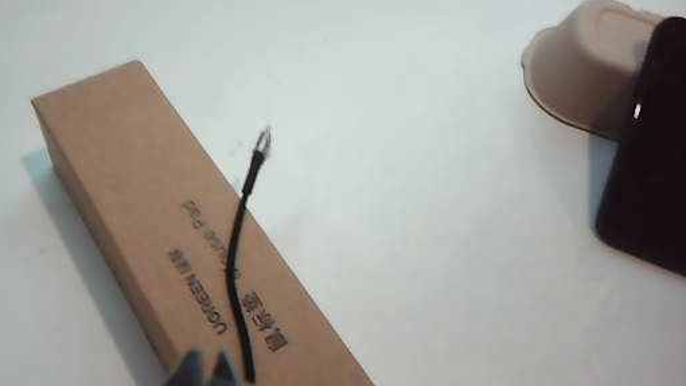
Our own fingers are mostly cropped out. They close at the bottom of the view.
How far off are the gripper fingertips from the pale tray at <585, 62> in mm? 433
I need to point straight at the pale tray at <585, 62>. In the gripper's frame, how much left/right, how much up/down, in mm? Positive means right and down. [237, 94]
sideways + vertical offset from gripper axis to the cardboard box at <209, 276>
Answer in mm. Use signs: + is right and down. [-19, 120]
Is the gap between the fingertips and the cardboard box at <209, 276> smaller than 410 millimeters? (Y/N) Y
